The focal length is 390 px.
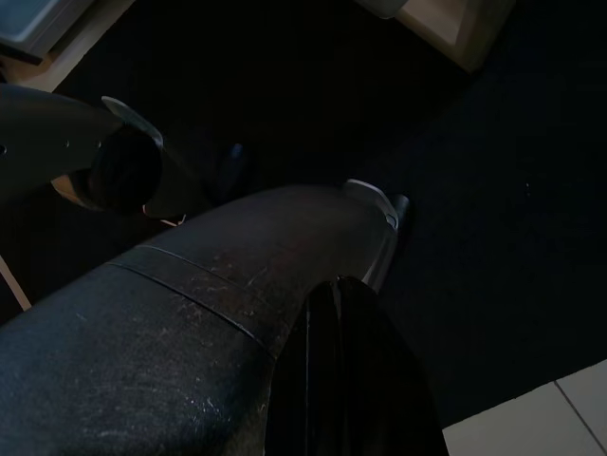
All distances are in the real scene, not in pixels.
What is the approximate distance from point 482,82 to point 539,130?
10.9cm

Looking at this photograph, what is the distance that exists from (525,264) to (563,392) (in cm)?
19.8

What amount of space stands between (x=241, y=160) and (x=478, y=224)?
407 mm

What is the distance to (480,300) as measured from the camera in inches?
23.20

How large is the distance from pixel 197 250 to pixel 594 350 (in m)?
0.657

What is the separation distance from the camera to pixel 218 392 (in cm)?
8.7

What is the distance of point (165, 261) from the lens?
0.111 meters

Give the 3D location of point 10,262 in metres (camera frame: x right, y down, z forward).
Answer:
(-0.643, 0.089, 0.831)

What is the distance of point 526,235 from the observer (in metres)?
0.568

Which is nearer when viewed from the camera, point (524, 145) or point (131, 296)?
point (131, 296)

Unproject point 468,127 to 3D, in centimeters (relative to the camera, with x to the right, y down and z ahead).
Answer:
(25.2, -14.5, 58.3)

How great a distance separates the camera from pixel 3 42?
0.734 metres

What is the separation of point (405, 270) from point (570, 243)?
23.8 cm

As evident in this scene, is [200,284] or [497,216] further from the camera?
[497,216]

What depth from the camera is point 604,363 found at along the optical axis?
0.551 m

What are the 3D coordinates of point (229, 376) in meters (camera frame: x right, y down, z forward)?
(-0.018, 0.037, 0.090)

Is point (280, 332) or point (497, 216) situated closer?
point (280, 332)

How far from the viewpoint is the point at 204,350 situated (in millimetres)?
92

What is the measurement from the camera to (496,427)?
593mm

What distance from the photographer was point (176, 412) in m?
0.082

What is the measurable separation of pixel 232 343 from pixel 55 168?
10.39 inches
